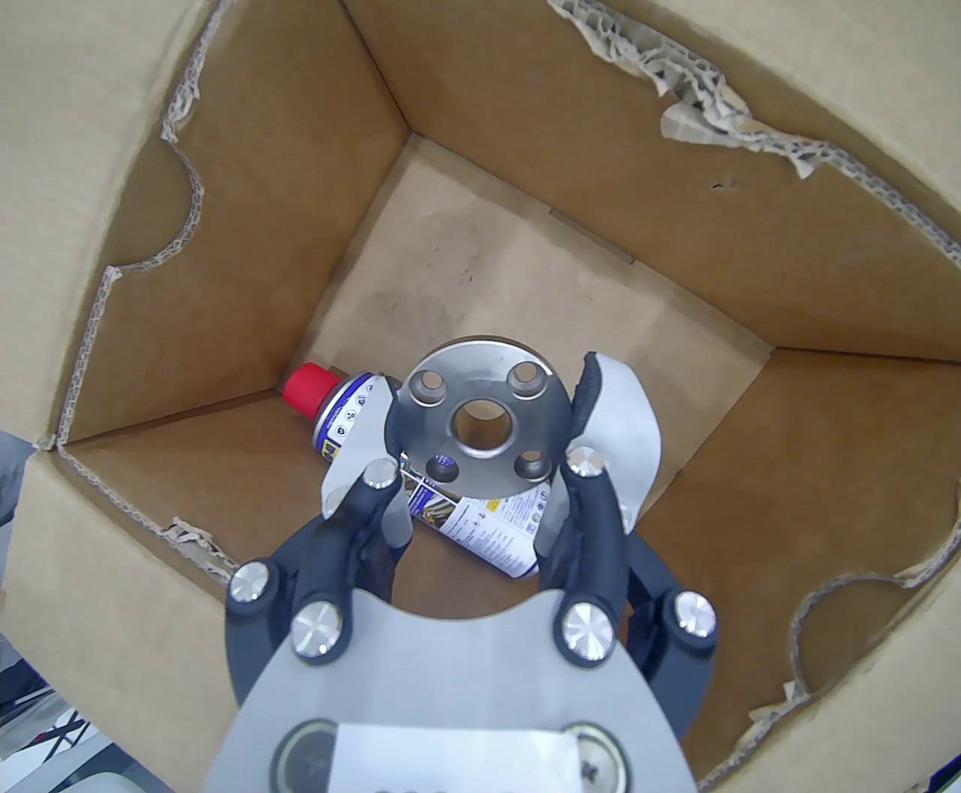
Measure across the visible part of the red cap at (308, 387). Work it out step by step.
Real span ≈ 3.1 cm
Edge pixels: (294, 408), (322, 368)
Span in pixels = √((322 - 294)² + (408 - 368)²) = 49 px
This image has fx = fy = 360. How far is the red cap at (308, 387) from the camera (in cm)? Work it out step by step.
Distance from the camera = focal length · real span / span in pixels = 360 · 3.1 / 49 = 22.8 cm
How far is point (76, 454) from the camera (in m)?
0.143
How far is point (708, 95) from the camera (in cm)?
9.2
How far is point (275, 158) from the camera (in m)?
0.161
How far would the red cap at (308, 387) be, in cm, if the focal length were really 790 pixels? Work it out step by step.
Distance from the camera = focal length · real span / span in pixels = 790 · 3.1 / 49 = 50.0 cm
